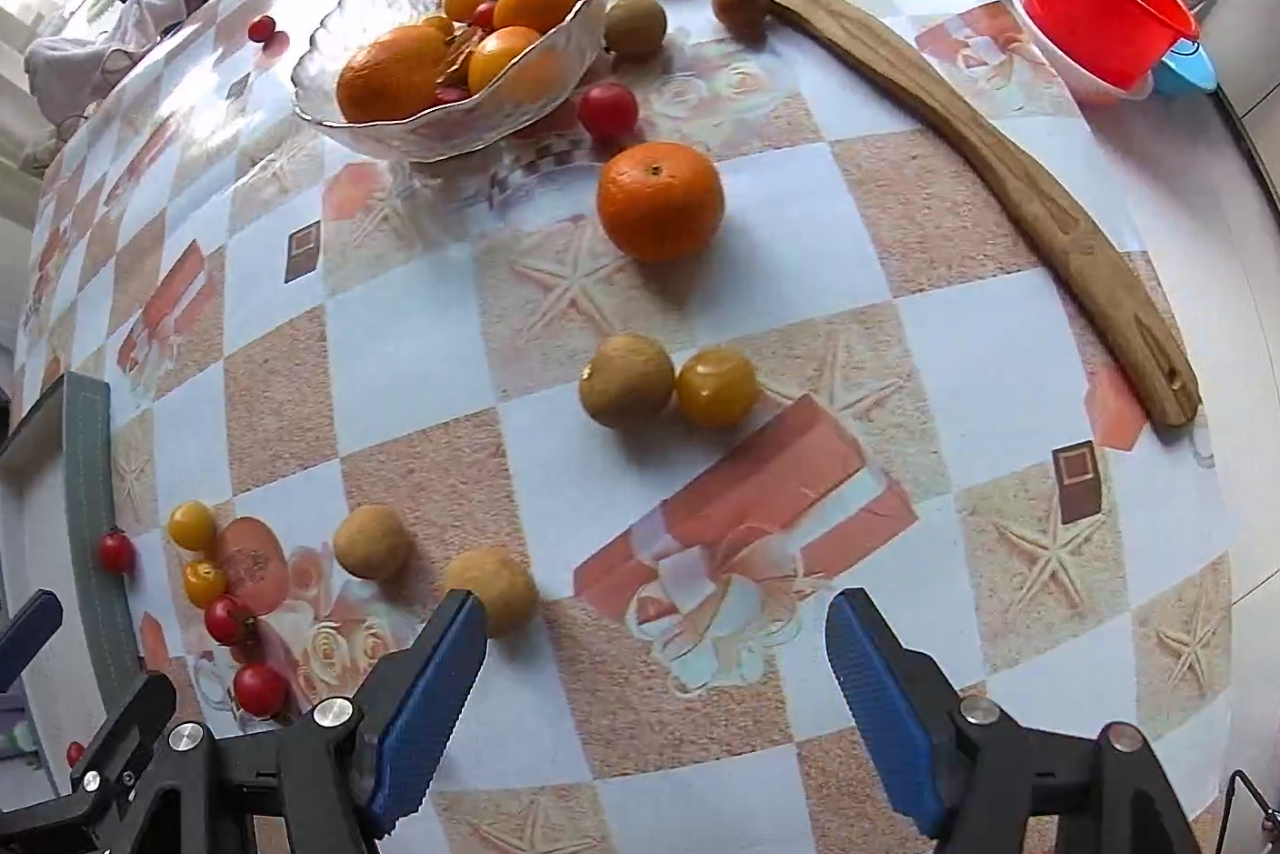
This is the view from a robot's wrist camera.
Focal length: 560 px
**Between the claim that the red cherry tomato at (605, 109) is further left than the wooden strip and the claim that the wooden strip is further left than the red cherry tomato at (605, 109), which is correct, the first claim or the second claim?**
the first claim

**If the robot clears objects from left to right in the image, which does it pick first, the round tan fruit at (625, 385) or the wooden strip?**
the round tan fruit

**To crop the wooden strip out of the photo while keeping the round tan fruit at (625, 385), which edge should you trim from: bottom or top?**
top

